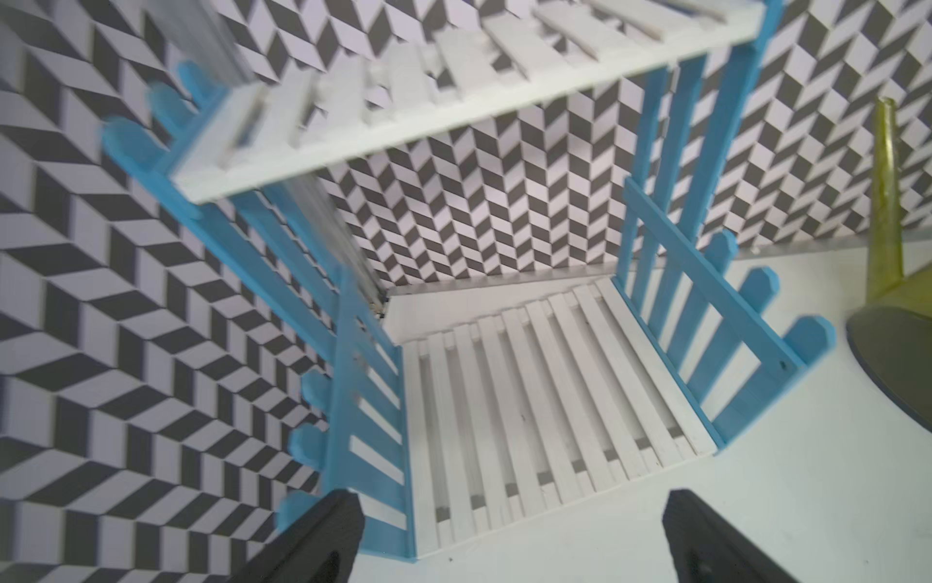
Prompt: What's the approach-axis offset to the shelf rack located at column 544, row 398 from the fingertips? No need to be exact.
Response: 0.21 m

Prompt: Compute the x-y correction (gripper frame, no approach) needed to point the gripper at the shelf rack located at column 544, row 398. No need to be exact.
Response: right: 0.06 m and down: 0.16 m

